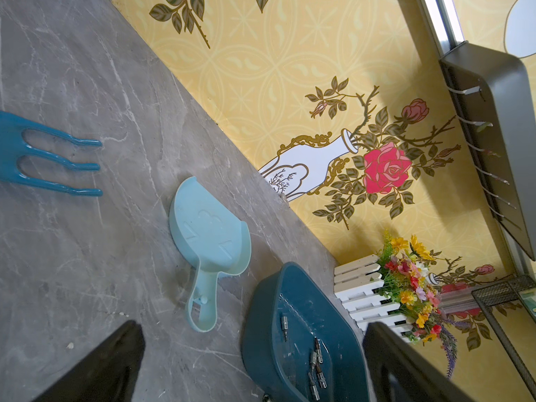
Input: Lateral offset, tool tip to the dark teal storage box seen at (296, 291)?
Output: 8.0 cm right
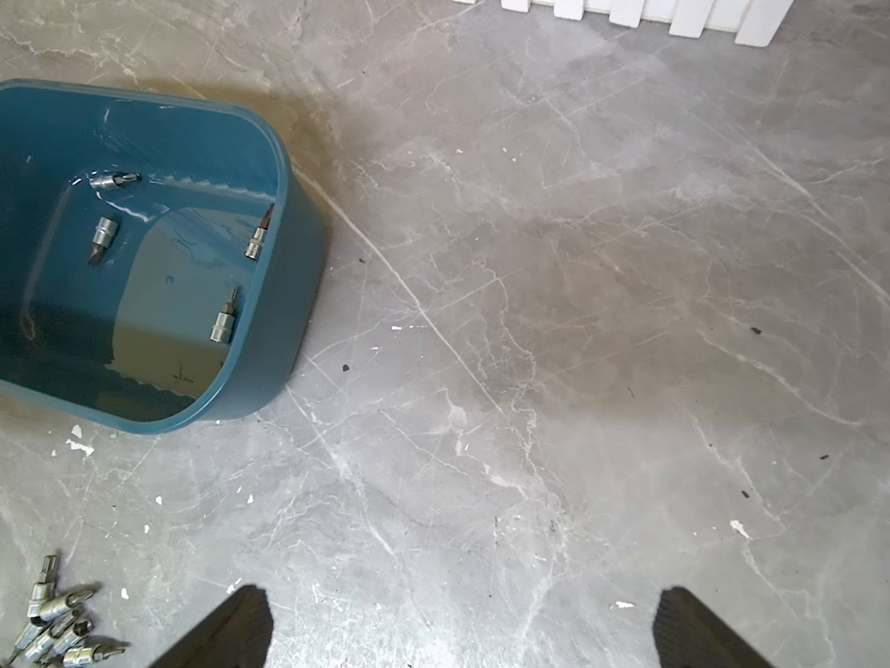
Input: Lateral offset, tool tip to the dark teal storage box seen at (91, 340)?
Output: 25.7 cm left
